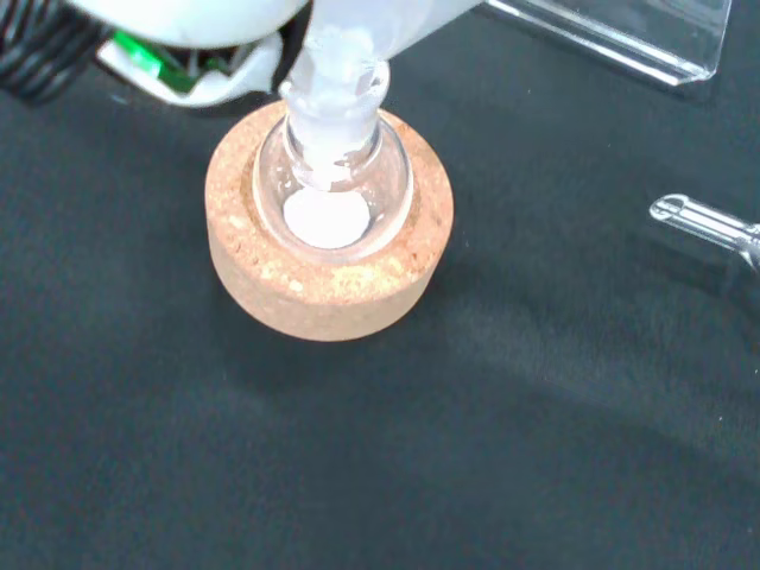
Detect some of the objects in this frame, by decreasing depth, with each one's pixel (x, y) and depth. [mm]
1. clear acrylic tray: [673, 43], 336 mm
2. clear glass tube: [722, 229], 277 mm
3. glass round-bottom flask: [322, 204], 218 mm
4. cork ring stand: [287, 293], 213 mm

